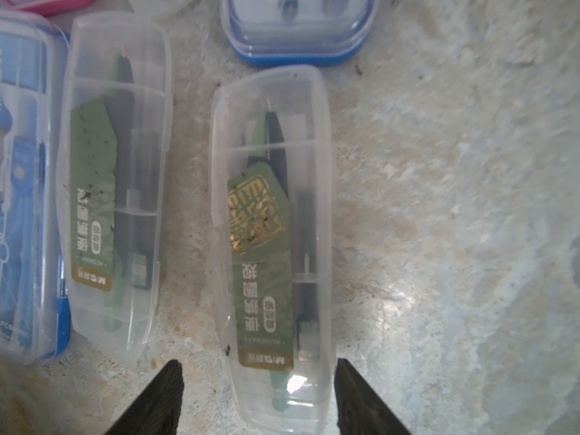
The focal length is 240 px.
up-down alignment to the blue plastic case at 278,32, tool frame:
Up by 10.6 centimeters.
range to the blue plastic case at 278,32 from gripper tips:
11.3 centimeters.
